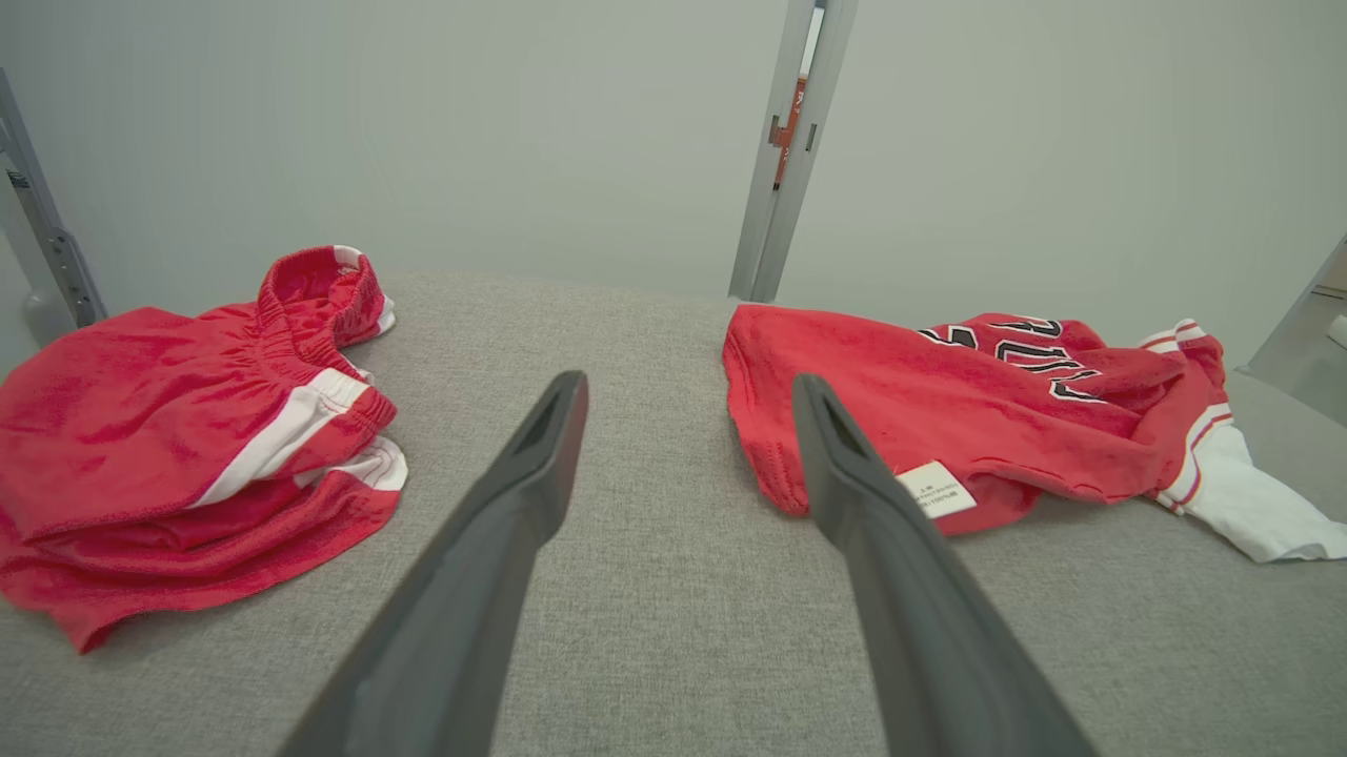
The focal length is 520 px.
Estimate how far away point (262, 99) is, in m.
0.628
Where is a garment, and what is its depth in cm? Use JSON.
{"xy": [203, 469], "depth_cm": 18.0}
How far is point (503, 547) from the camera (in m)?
0.069
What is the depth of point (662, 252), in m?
0.757
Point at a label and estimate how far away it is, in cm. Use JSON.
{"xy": [932, 485], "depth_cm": 20.7}
